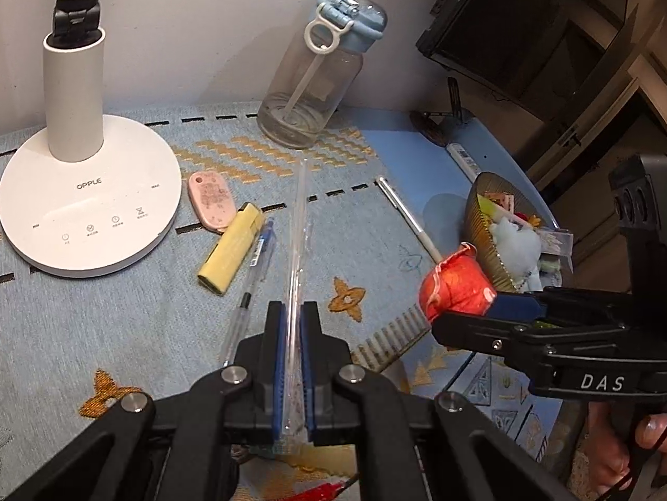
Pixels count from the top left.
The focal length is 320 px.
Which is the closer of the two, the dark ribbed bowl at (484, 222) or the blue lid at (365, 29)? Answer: blue lid
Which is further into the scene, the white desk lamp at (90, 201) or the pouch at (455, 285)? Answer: white desk lamp
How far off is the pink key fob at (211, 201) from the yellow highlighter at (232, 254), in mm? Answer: 50
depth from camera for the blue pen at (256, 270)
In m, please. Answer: 0.25
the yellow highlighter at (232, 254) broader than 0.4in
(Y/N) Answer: Y
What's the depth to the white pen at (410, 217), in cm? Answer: 36
